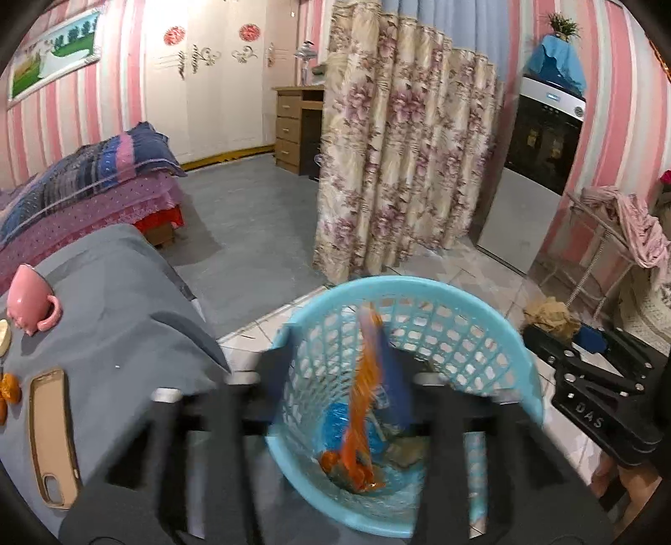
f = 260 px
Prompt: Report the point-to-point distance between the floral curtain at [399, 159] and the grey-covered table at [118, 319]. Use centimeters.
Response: 76.0 centimeters

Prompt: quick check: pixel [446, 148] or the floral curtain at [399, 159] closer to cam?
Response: the floral curtain at [399, 159]

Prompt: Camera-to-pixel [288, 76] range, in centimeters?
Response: 217.0 centimeters

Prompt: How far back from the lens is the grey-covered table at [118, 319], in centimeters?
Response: 19.5 centimeters

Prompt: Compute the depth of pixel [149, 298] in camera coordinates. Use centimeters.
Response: 23.1 centimeters

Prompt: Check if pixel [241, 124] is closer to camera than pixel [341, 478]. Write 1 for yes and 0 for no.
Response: 0

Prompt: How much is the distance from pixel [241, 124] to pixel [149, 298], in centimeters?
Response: 254.7 centimeters

